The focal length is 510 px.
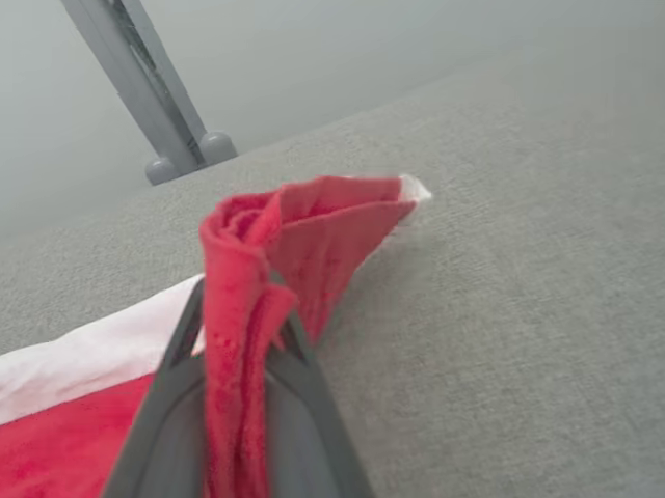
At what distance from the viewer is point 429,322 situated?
18.8 centimetres

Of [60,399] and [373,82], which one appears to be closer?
[60,399]

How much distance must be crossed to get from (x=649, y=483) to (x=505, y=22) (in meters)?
0.529

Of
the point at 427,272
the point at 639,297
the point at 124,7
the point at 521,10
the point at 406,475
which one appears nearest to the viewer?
the point at 406,475

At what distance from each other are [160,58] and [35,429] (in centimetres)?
46.9

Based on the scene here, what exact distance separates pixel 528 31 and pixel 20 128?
22.61 inches

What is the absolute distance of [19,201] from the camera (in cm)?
60.3

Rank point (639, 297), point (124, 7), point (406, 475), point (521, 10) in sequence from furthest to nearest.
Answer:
point (521, 10) → point (124, 7) → point (639, 297) → point (406, 475)

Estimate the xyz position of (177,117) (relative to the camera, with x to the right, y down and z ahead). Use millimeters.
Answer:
(-183, -157, 580)

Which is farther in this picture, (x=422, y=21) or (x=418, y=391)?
(x=422, y=21)

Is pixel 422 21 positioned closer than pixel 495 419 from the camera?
No

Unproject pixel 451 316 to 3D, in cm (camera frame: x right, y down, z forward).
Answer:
(4.0, 2.3, 18.8)

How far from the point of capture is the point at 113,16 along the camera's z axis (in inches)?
19.25

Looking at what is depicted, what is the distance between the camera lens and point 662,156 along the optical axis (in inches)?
8.57

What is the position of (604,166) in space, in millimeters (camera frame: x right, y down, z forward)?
(105, -33, 222)

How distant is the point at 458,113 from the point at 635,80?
76mm

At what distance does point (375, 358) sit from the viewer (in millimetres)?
183

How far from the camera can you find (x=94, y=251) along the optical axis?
0.960 feet

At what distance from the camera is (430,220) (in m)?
0.226

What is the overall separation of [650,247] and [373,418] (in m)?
0.108

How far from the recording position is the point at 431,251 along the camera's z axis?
212 millimetres

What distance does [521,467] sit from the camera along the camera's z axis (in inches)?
5.82

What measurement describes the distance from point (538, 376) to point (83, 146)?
1.857 feet
